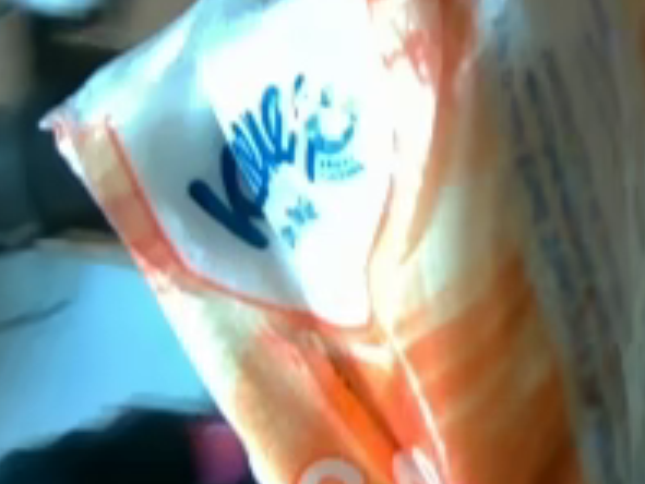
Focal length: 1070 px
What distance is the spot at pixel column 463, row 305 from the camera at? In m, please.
0.073 metres
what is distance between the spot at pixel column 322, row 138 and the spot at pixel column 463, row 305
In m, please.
0.017 metres
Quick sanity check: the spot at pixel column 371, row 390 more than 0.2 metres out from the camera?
nope
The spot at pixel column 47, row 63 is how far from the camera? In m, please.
0.446 metres
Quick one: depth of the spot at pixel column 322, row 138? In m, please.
0.081 metres
